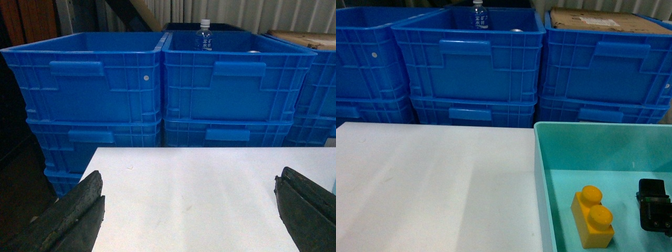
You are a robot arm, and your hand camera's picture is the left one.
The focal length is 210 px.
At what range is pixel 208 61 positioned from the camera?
0.43 meters

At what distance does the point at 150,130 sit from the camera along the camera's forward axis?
0.49 metres

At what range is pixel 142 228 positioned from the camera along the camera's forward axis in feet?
1.04

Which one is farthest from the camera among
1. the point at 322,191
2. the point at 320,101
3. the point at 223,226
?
the point at 320,101

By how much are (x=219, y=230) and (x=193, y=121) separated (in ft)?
0.82

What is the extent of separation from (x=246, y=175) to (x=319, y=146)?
0.29 meters

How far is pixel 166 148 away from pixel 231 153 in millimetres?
149

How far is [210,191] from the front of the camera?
0.39 metres

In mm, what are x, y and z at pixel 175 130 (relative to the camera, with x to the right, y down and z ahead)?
(10, -1, 518)

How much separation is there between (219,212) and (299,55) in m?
0.34

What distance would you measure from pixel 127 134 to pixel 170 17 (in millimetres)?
1538

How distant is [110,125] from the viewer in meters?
0.47

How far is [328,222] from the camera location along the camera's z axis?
0.07 metres

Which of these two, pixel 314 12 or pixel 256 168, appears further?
pixel 314 12

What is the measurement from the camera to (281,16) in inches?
70.23

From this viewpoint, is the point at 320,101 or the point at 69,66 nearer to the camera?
the point at 69,66

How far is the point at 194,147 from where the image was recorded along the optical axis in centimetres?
53.7

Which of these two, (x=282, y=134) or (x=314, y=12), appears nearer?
(x=282, y=134)

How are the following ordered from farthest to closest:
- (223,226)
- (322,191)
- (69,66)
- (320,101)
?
(320,101) → (69,66) → (223,226) → (322,191)

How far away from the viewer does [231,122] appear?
49.9 centimetres

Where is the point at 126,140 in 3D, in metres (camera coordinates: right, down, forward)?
(-0.107, 0.024, 0.503)

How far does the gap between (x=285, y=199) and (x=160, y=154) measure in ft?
1.29

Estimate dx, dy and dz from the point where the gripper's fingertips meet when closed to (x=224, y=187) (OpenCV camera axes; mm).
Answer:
(91, 82, 295)

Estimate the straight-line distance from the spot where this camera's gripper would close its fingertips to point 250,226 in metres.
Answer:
0.28

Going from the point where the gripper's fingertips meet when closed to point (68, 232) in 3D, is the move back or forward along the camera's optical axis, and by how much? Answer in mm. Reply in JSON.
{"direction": "back", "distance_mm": 23}

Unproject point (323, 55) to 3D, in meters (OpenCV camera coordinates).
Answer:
(0.332, -0.165, 0.458)

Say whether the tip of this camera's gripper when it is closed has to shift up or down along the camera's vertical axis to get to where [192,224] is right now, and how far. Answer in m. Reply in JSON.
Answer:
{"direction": "down", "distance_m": 0.121}
